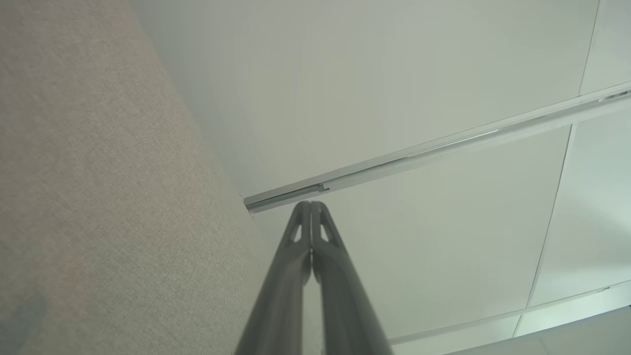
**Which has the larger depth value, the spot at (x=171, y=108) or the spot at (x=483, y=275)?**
The spot at (x=483, y=275).

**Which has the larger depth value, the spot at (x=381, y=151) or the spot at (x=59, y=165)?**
The spot at (x=381, y=151).

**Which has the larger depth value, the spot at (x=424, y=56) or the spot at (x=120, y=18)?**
The spot at (x=424, y=56).

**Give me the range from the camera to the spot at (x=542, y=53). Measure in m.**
0.632 meters.

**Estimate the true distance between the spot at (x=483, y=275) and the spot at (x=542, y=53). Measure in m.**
0.867 meters.

